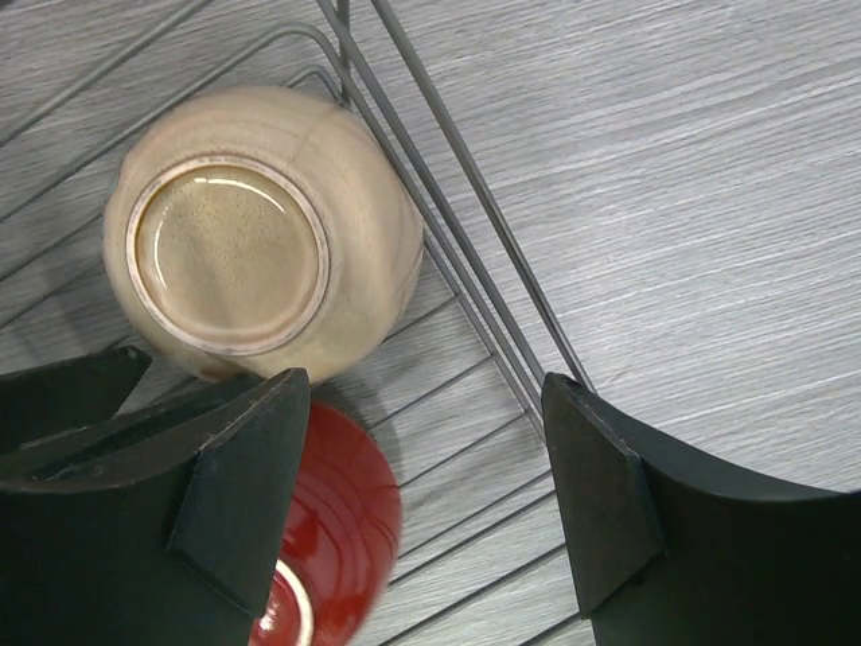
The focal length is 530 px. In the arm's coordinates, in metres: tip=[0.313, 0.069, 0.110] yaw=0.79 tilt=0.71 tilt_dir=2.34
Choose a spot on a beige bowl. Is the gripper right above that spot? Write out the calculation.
Beige bowl: pixel (264, 222)
Going straight down, the gripper lands at: (422, 327)
Offset right in the picture ~ -0.044 m
Offset up in the picture ~ 0.046 m
Picture right, in the arm's axes = (cos(yaw), sin(yaw)) = (cos(0.79), sin(0.79)) = (0.704, 0.710)
Picture up, in the arm's axes = (-sin(yaw), cos(yaw)) = (-0.710, 0.704)
Move = offset right * picture right + offset up * picture up = -0.044 * (0.704, 0.710) + 0.046 * (-0.710, 0.704) = (-0.064, 0.001) m
New position = tip + move = (0.313, 0.069) + (-0.064, 0.001) = (0.249, 0.070) m
Length of the move = sqrt((-0.064)**2 + 0.001**2) = 0.064 m
Lined up (within 0.02 m)? 0.064 >= 0.02, so no
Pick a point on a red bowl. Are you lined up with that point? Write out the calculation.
Red bowl: pixel (342, 534)
Going straight down, the gripper lands at: (422, 327)
Offset right in the picture ~ -0.028 m
Offset up in the picture ~ -0.061 m
Picture right, in the arm's axes = (cos(yaw), sin(yaw)) = (cos(0.79), sin(0.79)) = (0.704, 0.710)
Picture up, in the arm's axes = (-sin(yaw), cos(yaw)) = (-0.710, 0.704)
Move = offset right * picture right + offset up * picture up = -0.028 * (0.704, 0.710) + (-0.061) * (-0.710, 0.704) = (0.024, -0.063) m
New position = tip + move = (0.313, 0.069) + (0.024, -0.063) = (0.337, 0.006) m
Length of the move = sqrt(0.024**2 + (-0.063)**2) = 0.067 m
Lined up (within 0.02 m)? 0.067 >= 0.02, so no
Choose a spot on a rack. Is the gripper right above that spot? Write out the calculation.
Rack: pixel (459, 290)
Going straight down, the gripper lands at: (422, 327)
Offset right in the picture ~ 0.017 m
Offset up in the picture ~ 0.018 m
Picture right, in the arm's axes = (cos(yaw), sin(yaw)) = (cos(0.79), sin(0.79)) = (0.704, 0.710)
Picture up, in the arm's axes = (-sin(yaw), cos(yaw)) = (-0.710, 0.704)
Move = offset right * picture right + offset up * picture up = 0.017 * (0.704, 0.710) + 0.018 * (-0.710, 0.704) = (-0.001, 0.025) m
New position = tip + move = (0.313, 0.069) + (-0.001, 0.025) = (0.312, 0.094) m
Length of the move = sqrt((-0.001)**2 + 0.025**2) = 0.025 m
Lined up (within 0.02 m)? 0.025 >= 0.02, so no
